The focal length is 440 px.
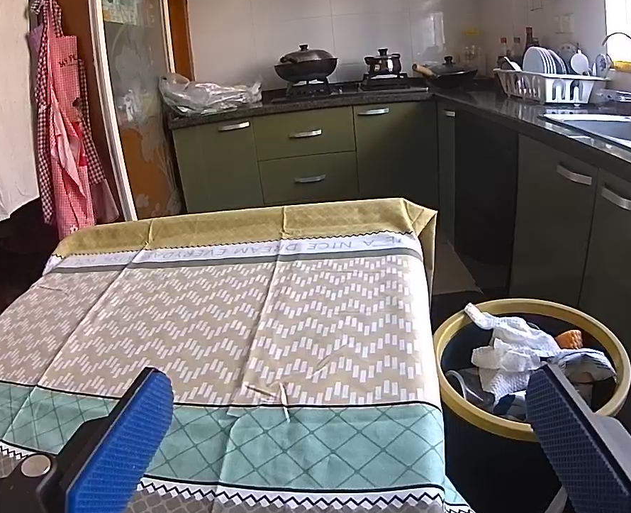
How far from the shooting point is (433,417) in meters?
0.321

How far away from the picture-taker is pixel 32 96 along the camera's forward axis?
4.324ft

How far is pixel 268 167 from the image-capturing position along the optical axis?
208.6cm

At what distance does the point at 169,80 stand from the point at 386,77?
3.623ft

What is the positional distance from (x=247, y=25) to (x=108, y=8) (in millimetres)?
1074

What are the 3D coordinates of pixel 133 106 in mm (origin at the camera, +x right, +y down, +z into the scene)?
(-760, -613, 1627)

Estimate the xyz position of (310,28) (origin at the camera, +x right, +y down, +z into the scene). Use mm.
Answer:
(-47, -1306, 2275)

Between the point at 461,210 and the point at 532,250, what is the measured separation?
2.221 ft

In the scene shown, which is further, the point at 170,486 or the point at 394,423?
the point at 394,423

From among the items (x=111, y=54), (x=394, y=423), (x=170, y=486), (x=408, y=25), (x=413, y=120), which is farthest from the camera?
(x=408, y=25)

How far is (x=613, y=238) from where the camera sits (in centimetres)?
71.8

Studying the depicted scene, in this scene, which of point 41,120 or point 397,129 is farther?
point 397,129

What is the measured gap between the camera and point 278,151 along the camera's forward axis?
6.735ft

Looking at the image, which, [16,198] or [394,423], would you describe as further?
[16,198]

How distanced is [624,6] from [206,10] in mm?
2164

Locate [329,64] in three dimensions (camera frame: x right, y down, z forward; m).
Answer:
(0.060, -0.970, 2.062)

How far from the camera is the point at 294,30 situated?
2280 millimetres

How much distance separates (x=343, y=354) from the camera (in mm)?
409

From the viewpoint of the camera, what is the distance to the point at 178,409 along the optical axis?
0.359 metres

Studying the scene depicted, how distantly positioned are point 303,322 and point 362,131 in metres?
1.699

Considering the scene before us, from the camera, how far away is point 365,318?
0.457m

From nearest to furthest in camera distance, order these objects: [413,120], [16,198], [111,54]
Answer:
[16,198], [111,54], [413,120]

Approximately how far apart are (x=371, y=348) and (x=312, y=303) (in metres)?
0.110
